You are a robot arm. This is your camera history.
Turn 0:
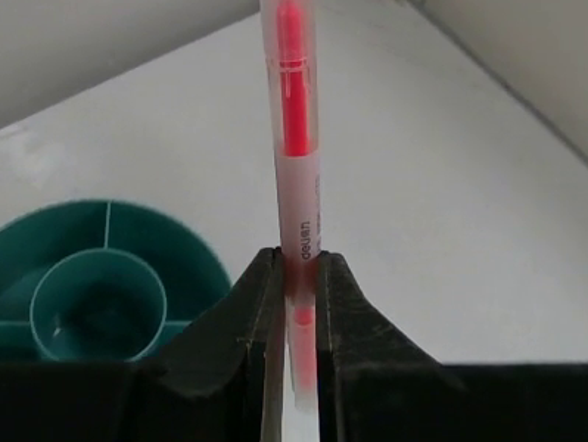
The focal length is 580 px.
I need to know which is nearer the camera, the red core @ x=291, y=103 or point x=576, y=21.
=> I'd say the red core @ x=291, y=103.
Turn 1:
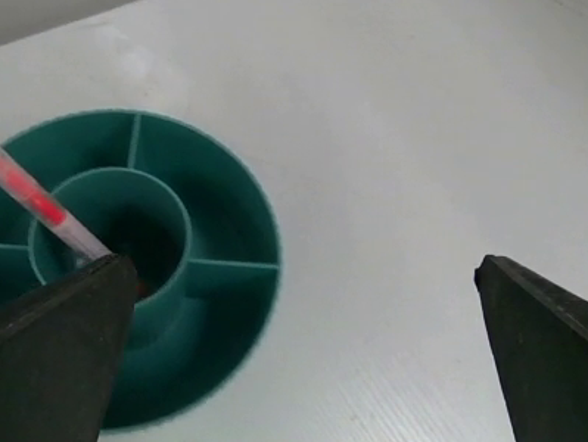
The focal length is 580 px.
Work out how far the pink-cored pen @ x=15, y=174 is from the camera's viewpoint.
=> That's 212 mm.
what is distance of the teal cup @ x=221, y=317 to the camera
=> 324 mm or so.
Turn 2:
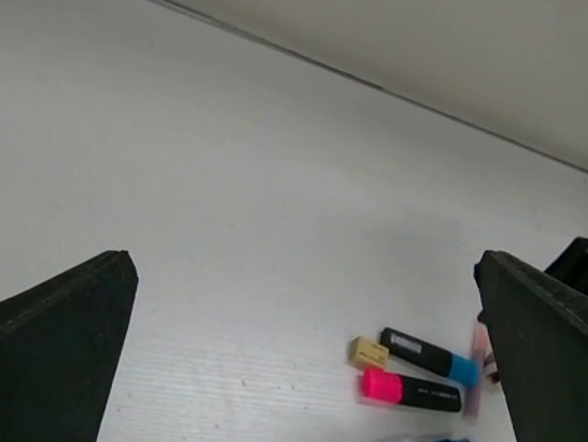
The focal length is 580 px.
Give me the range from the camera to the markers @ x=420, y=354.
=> Roughly 545 mm.
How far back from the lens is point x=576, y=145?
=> Approximately 890 mm.
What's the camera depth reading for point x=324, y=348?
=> I'd estimate 518 mm.
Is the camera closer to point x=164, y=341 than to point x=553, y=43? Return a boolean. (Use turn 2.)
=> True
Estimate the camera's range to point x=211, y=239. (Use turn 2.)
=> It's roughly 526 mm from the lens.
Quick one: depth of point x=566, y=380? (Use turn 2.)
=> I'd estimate 96 mm.
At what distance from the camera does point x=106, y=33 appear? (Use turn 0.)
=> Roughly 502 mm from the viewpoint.
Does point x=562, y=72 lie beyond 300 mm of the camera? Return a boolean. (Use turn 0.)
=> True
